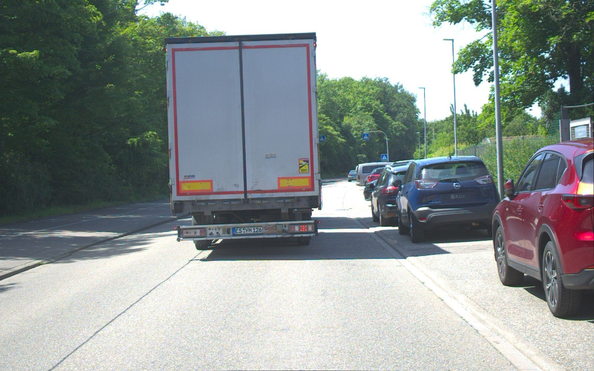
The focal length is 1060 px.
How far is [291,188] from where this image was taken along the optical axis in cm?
1748

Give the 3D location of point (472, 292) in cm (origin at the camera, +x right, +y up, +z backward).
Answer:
(206, -128, -1230)

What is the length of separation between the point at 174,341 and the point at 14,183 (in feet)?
93.3

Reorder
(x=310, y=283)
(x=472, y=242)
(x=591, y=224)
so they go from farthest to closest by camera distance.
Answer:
(x=472, y=242) > (x=310, y=283) > (x=591, y=224)

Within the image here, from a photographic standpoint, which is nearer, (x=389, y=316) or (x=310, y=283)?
(x=389, y=316)

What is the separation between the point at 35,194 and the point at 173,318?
27.0m

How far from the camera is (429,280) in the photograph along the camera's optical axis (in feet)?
46.2

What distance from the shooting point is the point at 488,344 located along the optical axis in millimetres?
8915

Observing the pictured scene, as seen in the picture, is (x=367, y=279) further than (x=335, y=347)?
Yes

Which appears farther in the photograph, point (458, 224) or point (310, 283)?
point (458, 224)

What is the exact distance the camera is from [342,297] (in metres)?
12.2

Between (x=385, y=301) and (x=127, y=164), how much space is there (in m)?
46.9

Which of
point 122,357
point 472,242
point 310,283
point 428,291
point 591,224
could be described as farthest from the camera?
point 472,242

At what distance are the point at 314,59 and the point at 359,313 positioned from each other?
22.9ft

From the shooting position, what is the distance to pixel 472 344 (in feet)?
29.3

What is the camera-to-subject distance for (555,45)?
31.5 metres

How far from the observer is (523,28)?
31.4m

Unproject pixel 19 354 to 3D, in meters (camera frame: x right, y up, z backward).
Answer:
(-2.39, -1.49, -9.21)

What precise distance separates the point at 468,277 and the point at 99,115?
31.3 m

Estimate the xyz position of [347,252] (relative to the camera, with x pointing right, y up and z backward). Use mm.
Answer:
(926, -1227, -18538)

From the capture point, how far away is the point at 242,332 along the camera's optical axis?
32.3ft

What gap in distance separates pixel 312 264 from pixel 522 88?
19007 mm

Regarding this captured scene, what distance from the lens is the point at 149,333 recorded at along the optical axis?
32.2ft
